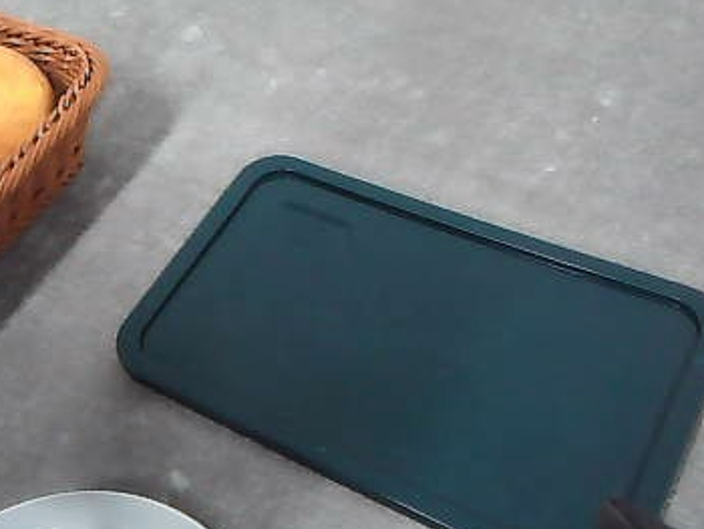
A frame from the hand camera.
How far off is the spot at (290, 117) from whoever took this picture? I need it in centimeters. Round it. about 56 centimeters
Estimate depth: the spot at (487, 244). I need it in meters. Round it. about 0.49 meters
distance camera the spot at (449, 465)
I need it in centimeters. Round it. about 41 centimeters
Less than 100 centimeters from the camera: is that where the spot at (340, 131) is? yes
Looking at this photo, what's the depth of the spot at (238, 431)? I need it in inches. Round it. about 17 inches
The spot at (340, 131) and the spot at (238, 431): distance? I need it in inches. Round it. about 8 inches
